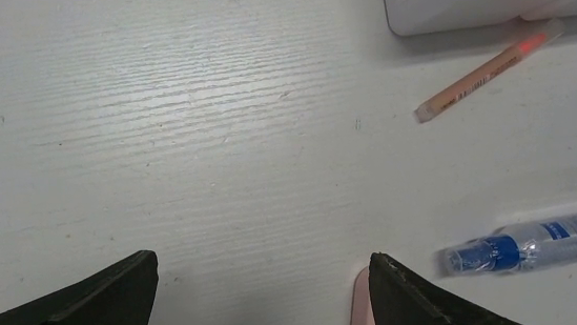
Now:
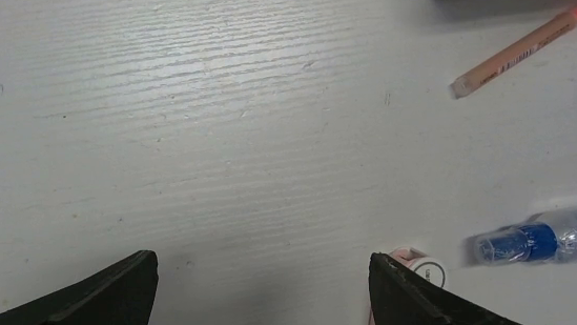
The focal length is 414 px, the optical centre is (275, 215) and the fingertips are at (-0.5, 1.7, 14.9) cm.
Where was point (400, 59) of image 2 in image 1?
[368, 88]
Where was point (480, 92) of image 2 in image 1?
[441, 117]
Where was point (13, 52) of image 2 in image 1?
[13, 86]
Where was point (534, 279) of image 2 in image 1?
[503, 288]
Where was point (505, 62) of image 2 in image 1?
[462, 90]
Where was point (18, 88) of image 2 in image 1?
[18, 119]
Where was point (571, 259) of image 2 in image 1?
[534, 267]
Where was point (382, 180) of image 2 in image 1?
[356, 198]
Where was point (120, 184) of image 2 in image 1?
[111, 206]
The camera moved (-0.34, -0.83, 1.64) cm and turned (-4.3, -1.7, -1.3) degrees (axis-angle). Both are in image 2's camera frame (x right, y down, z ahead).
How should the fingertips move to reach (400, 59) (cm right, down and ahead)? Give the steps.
Match in image 1: (368, 88)
Lens distortion: small, but there's too little parallax to triangulate reliably
Estimated depth ≈ 23.0 cm
Right of the camera = (x − centre x) × depth ÷ focal length = (400 − 275) × 23.0 ÷ 414 = 6.9 cm
Down from the camera = (y − centre y) × depth ÷ focal length = (59 − 215) × 23.0 ÷ 414 = -8.7 cm
Offset = (right, down, depth) − fingertips = (6.9, -8.7, 23.0) − (-0.5, 1.7, 14.9) = (7.4, -10.4, 8.1) cm
Between the fingers? no
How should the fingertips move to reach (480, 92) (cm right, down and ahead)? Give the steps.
Match in image 1: (441, 117)
Lens distortion: small, but there's too little parallax to triangulate reliably
Estimated depth ≈ 24.3 cm
Right of the camera ≈ 12.2 cm
Down from the camera ≈ -7.3 cm
Offset = (right, down, depth) − fingertips = (12.2, -7.3, 24.3) − (-0.5, 1.7, 14.9) = (12.7, -9.0, 9.4) cm
Between the fingers? no
